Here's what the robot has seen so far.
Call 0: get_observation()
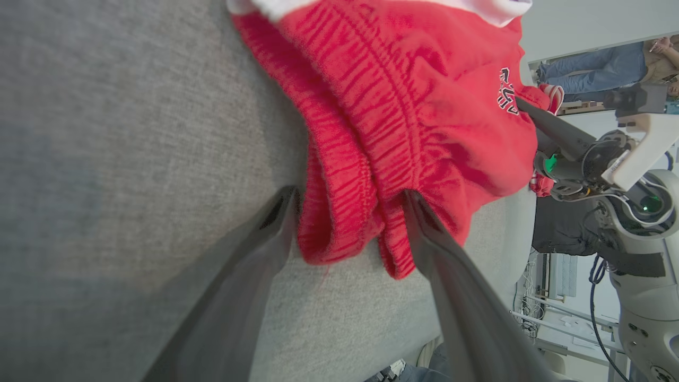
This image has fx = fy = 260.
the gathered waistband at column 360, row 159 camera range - 88 mm
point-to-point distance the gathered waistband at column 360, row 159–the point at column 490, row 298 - 53 mm
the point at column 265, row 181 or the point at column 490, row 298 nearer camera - the point at column 490, row 298
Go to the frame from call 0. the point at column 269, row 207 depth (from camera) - 83 mm
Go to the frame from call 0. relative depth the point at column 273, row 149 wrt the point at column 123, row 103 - 27 mm
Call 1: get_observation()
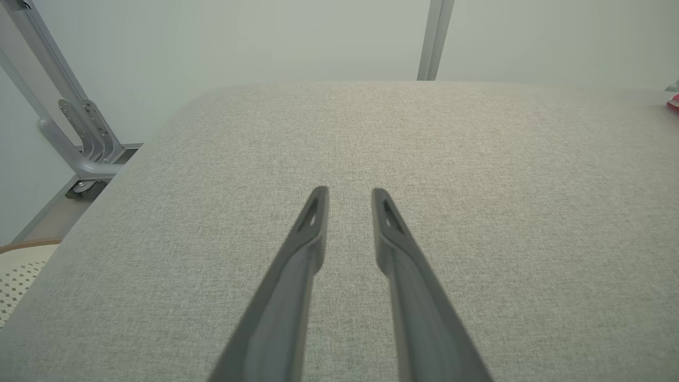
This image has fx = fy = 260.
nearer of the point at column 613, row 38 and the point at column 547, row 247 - the point at column 547, row 247
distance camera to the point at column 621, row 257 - 191 mm
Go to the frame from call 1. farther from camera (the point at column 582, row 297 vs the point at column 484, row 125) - the point at column 484, row 125
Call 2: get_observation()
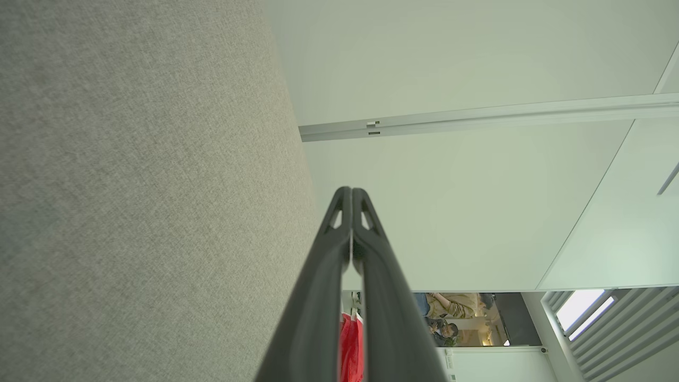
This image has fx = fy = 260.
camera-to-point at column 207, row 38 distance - 183 mm
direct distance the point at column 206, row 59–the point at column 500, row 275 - 1244 mm
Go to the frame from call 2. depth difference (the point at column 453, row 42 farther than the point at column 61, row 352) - 476 mm
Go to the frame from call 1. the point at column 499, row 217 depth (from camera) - 218 mm
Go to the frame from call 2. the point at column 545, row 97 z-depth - 639 mm
